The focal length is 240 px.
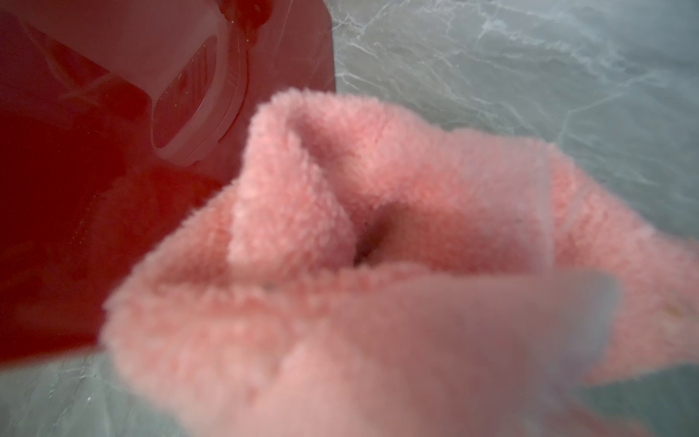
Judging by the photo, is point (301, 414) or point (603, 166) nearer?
point (301, 414)

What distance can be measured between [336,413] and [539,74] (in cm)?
14.7

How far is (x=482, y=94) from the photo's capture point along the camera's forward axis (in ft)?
0.391

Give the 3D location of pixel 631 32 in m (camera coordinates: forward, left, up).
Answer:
(0.103, -0.122, 0.070)

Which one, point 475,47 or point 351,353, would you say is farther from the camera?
point 475,47

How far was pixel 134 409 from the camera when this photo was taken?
15.2 cm

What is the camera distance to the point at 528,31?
11.9 centimetres

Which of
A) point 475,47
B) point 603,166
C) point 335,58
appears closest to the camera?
point 603,166

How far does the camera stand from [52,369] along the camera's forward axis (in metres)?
0.191

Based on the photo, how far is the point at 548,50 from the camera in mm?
113

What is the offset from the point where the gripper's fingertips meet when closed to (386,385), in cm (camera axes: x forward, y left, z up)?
(-5.3, -0.7, 2.3)

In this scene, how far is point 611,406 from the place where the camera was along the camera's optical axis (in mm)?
79

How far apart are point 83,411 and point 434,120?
285mm

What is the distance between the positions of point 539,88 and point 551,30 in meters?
0.029

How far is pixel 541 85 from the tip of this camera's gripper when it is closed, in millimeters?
139

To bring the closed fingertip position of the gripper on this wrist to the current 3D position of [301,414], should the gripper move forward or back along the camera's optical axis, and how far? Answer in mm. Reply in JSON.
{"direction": "back", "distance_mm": 55}

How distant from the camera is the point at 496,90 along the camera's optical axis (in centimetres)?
11.7

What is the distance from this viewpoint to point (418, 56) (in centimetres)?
13.7

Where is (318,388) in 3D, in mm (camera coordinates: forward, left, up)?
(41, 4, -27)

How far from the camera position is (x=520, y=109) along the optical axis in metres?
0.111

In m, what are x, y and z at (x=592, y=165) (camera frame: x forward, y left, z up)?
(0.097, -0.099, 0.017)

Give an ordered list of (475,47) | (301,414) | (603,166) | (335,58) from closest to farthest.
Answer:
(301,414)
(603,166)
(475,47)
(335,58)

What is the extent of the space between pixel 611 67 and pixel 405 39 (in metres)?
0.094

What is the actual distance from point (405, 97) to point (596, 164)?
86mm
